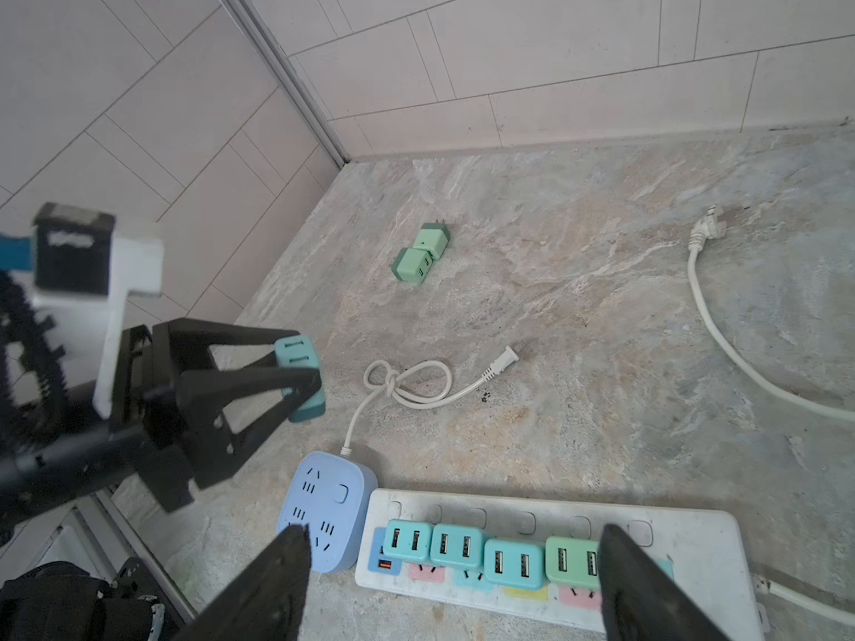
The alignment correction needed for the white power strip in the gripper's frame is 16.9cm right and 15.3cm down.
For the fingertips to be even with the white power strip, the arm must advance 11.0cm.
